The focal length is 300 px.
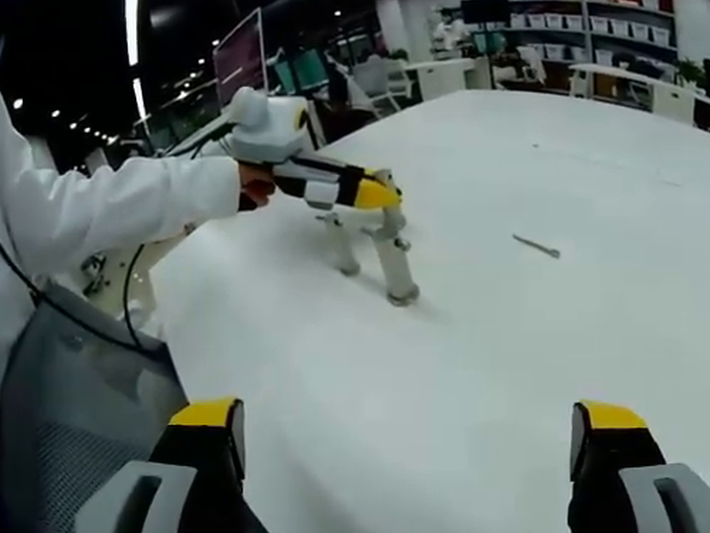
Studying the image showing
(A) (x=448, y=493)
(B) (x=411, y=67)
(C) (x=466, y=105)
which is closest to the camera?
(A) (x=448, y=493)

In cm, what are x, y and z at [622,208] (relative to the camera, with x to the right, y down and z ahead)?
(30.2, -7.1, 24.4)

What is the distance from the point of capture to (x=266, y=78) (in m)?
0.60

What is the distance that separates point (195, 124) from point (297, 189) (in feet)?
13.12

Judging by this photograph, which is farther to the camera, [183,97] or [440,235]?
[183,97]

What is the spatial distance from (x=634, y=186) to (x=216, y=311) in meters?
0.55

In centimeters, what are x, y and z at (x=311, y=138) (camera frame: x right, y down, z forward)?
(-31.4, -87.3, 195.3)

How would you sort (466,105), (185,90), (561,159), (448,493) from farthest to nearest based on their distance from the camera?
(185,90) > (466,105) > (561,159) > (448,493)

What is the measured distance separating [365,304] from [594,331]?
0.18 metres

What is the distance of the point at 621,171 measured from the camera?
0.30m

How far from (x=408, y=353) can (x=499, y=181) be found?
27.4 centimetres

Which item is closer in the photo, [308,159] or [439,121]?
[308,159]

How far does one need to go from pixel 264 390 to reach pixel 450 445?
0.14m

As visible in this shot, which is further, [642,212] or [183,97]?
[183,97]

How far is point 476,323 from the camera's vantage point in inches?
8.13

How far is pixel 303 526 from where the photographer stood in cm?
12.9

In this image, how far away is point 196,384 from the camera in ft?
0.80

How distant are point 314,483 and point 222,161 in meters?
0.29

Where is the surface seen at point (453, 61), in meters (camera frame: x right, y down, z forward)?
(1.066, -2.412, 2.840)

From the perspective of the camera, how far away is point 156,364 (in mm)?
279

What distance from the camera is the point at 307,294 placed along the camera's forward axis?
0.29 m

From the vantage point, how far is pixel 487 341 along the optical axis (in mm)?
192

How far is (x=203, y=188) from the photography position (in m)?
0.27
